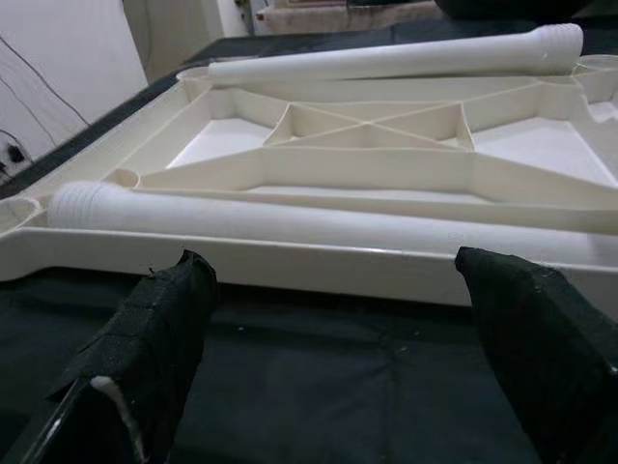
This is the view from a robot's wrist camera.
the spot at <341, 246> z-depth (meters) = 0.199
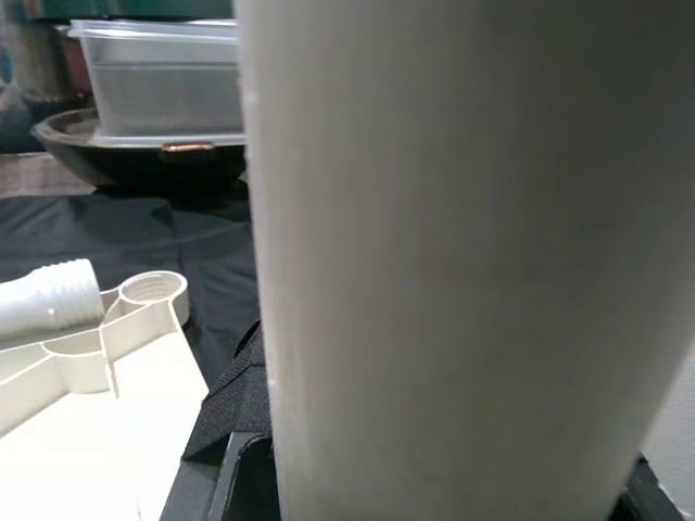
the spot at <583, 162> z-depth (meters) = 0.046
